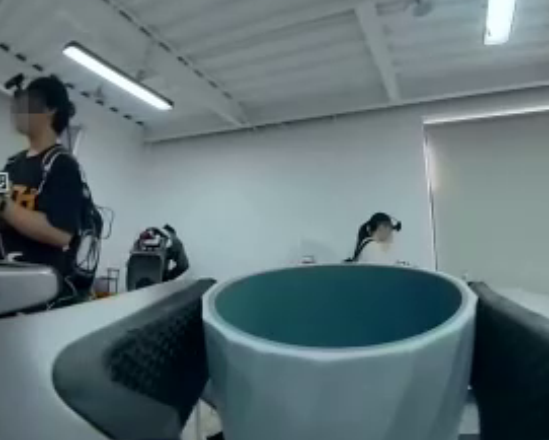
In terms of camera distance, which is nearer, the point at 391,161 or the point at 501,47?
the point at 501,47

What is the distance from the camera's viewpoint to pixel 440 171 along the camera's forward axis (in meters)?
3.125

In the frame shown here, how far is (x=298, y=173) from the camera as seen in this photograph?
3.922 metres

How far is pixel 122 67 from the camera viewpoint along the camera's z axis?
130.15 inches

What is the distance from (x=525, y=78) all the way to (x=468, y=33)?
0.990 m

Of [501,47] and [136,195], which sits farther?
[136,195]

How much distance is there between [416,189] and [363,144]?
0.843 m

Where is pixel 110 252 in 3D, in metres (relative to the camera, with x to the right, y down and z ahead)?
(-2.635, 0.609, 4.972)

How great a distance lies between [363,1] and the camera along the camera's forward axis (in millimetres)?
1710

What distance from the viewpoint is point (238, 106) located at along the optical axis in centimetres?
396.3

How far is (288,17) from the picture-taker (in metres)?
2.209

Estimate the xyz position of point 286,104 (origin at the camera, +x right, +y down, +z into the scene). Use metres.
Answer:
(0.130, -1.485, 3.800)

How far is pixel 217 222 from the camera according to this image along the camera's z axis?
4483mm

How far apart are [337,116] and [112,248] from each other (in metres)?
4.083

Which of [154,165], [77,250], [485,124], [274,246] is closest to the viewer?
[77,250]

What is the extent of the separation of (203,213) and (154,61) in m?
2.318

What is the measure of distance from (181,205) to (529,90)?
5081mm

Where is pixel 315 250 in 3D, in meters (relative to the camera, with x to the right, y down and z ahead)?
(0.461, 0.360, 3.632)

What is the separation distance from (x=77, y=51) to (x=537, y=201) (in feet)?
15.872

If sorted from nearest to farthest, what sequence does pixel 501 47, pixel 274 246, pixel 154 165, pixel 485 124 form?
pixel 501 47
pixel 485 124
pixel 274 246
pixel 154 165

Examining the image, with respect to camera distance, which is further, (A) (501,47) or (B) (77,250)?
(A) (501,47)

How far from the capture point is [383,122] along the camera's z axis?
3416 mm

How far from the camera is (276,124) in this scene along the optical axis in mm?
4141
